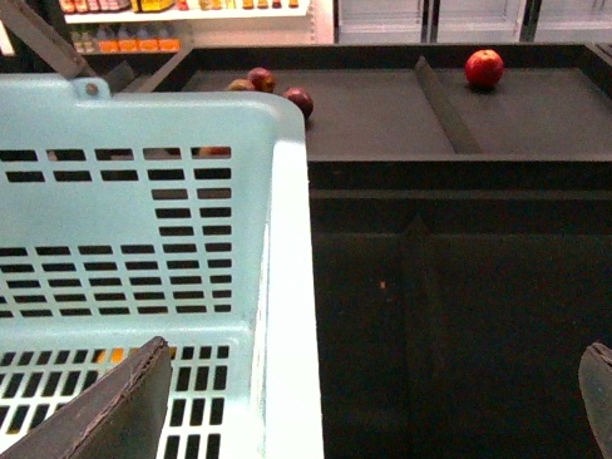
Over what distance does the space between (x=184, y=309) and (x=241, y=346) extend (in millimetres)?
52

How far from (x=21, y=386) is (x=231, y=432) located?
0.157 m

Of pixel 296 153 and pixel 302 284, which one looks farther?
pixel 296 153

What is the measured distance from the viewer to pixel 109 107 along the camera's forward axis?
30.4 centimetres

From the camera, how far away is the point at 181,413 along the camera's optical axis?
1.132 feet

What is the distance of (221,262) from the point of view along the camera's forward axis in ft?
1.185

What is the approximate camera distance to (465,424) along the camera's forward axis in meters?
0.484

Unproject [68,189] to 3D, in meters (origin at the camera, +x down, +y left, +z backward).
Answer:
(-0.025, 0.153, -0.332)

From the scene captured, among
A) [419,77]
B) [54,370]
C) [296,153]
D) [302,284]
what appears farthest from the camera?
[419,77]

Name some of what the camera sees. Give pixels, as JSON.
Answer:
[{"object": "divider", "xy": [447, 103]}]

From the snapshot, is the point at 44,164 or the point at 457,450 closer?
the point at 44,164

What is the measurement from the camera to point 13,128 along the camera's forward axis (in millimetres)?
308

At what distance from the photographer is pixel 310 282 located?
195 millimetres

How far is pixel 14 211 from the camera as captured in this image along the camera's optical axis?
339 mm

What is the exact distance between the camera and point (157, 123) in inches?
12.19

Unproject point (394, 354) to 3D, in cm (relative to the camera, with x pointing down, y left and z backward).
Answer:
(12.9, -9.1, -50.7)

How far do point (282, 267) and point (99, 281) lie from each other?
0.229 meters

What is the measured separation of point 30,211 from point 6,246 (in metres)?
0.037
